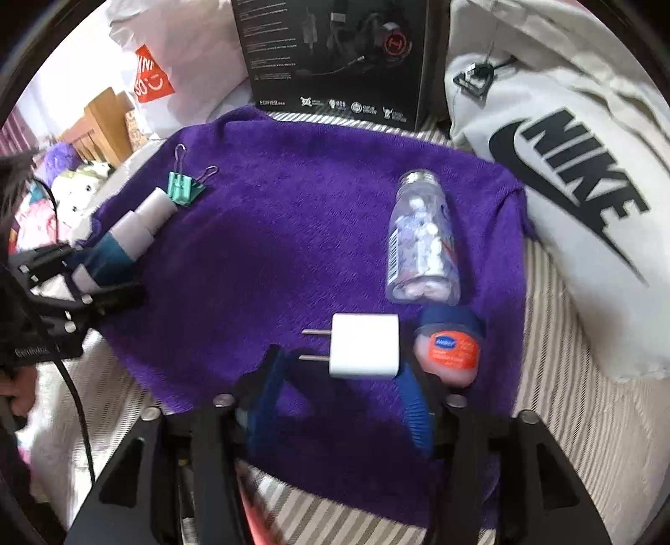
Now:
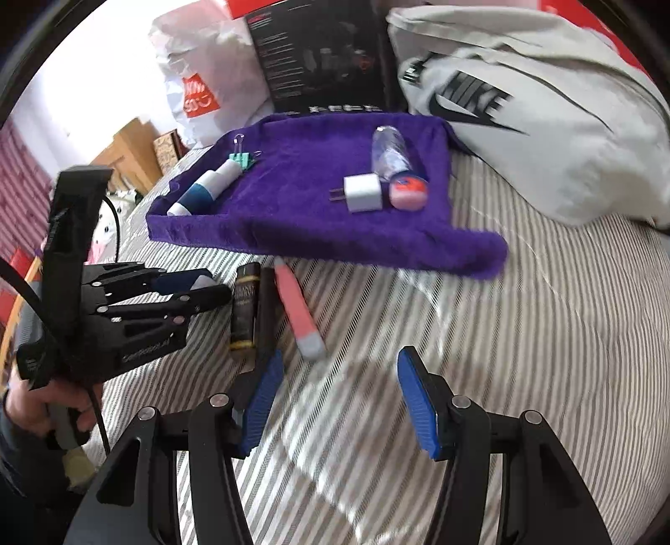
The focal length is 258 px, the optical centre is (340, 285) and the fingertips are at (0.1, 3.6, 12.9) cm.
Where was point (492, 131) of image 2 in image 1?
[594, 243]
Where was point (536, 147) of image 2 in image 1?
[643, 307]
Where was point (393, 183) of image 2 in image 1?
[426, 339]
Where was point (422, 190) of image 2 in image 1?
[472, 365]
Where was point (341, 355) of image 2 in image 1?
out of view
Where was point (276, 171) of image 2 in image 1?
[230, 218]
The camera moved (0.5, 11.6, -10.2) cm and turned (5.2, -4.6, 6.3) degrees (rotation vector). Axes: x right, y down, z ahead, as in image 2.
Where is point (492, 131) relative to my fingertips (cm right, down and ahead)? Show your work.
Match in image 1: (594, 243)
Lens distortion: too large to triangulate
Estimated depth: about 18.5 cm
Right of the camera: about 14.7 cm
Down from the camera: about -14.9 cm
From the fingertips = (right, down, depth) - fingertips = (14.7, -14.9, 18.5) - (0.1, 3.6, 12.9) = (14.6, -18.5, 5.6) cm
Between the fingers? no
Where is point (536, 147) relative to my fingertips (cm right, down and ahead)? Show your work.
Match in image 1: (643, 307)
Lens distortion: too large to triangulate
Estimated depth: about 14.9 cm
Right of the camera: about 16.7 cm
Down from the camera: about -11.8 cm
From the fingertips = (right, down, depth) - fingertips = (16.7, -11.8, 14.9) - (0.1, 3.6, 12.9) = (16.6, -15.4, 2.0) cm
Between the fingers? no
